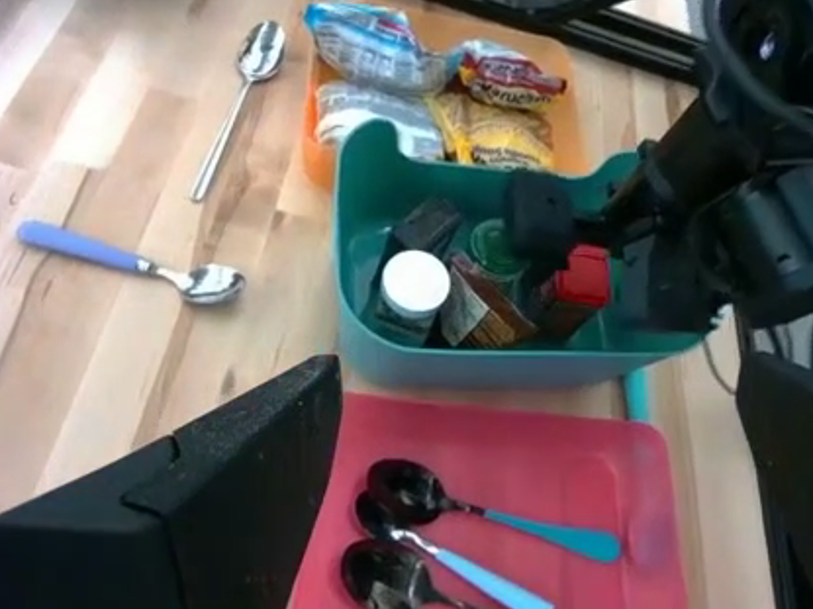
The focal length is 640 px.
[request] Which side of the metal spoon at (208, 284) is the inner side, facing the white-lidded jar at (412, 275), in the image, left or right?
[reply] Right
[request] A point one quarter of the way from the metal spoon at (208, 284) toward the white-lidded jar at (412, 275) lies on which side of the metal spoon at (208, 284), right or left?
[reply] Right
